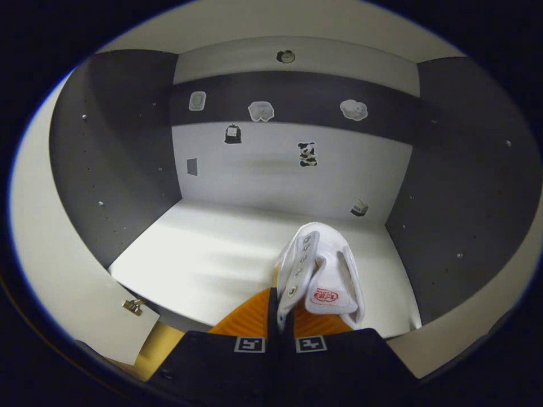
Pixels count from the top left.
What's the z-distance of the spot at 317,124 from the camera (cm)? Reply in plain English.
Seen from the camera, the spot at 317,124 lies at a depth of 28.1 cm.

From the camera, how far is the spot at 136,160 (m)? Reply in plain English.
From the viewpoint of this photo, the spot at 136,160 is 0.250 m away.

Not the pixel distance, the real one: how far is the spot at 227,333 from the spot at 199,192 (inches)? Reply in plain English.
Going straight from the spot at 227,333 to the spot at 199,192 covers 15.1 in.

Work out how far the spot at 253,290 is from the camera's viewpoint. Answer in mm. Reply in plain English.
From where the picture was taken, the spot at 253,290 is about 214 mm away.

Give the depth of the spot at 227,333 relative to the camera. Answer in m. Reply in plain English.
The spot at 227,333 lies at roughly 0.070 m from the camera.

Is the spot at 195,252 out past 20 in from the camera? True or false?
False

